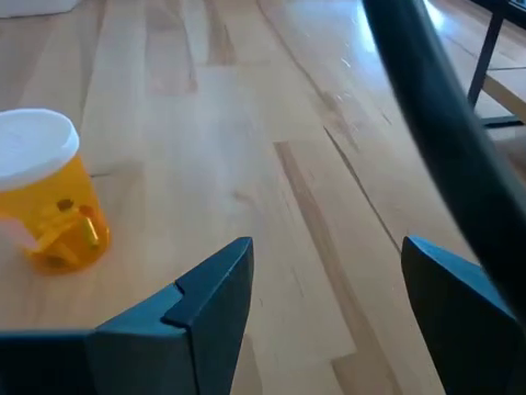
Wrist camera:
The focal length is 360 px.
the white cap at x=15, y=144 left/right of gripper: left
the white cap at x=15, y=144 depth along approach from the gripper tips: 1.7 in
